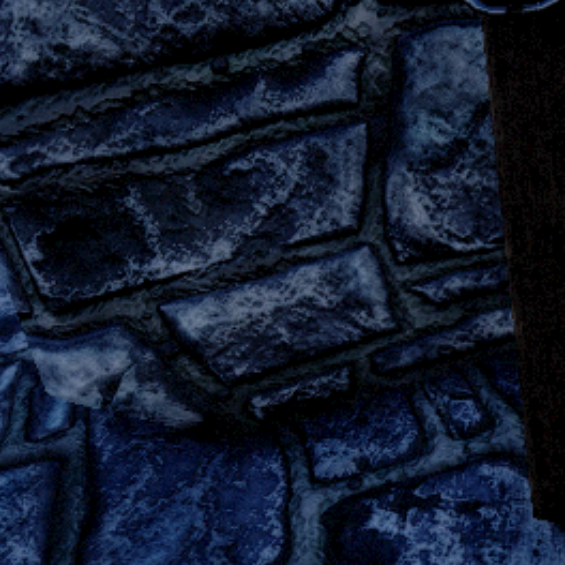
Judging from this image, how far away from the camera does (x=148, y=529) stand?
1592 mm

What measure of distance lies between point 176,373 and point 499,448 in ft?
2.34

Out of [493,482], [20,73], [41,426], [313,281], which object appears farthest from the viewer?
[41,426]

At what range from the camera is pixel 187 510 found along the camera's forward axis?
5.27ft

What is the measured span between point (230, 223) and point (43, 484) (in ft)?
2.53

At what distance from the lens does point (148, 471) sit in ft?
5.70

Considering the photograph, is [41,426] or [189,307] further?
[41,426]

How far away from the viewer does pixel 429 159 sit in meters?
1.48

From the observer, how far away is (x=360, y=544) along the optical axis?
142 cm

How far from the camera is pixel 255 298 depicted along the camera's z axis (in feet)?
5.11

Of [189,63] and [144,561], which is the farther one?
[144,561]

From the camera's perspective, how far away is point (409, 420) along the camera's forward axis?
165 centimetres

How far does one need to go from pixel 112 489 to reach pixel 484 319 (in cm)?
93

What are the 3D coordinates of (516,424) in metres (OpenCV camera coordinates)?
(0.53, 0.31, 1.56)

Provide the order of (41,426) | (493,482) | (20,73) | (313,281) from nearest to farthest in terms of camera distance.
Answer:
(20,73) → (493,482) → (313,281) → (41,426)

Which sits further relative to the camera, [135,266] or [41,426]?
[41,426]

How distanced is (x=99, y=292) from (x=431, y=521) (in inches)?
31.3

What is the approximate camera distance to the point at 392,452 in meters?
1.59

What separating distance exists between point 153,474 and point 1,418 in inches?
22.2

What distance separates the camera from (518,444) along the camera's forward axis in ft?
4.95

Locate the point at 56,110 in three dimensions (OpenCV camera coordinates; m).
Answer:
(-0.41, -0.33, 1.31)

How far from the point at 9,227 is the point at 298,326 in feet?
2.06

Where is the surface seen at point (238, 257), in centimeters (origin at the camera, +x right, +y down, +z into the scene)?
(-8, -6, 151)
